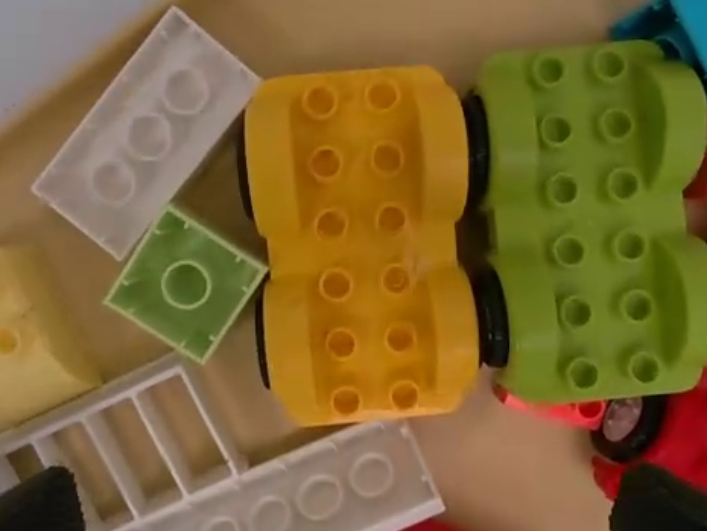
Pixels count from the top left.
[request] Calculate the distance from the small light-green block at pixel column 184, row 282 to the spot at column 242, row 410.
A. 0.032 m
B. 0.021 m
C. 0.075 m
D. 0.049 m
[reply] D. 0.049 m
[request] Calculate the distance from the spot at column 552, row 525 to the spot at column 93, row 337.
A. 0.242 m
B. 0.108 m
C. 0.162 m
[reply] C. 0.162 m
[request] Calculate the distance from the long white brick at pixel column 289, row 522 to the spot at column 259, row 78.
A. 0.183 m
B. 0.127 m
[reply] B. 0.127 m
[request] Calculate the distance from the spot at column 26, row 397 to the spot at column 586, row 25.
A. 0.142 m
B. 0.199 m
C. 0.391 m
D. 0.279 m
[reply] B. 0.199 m
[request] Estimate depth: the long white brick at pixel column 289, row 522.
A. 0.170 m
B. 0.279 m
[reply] A. 0.170 m
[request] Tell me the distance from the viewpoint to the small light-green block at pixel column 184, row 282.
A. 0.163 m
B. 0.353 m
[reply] A. 0.163 m
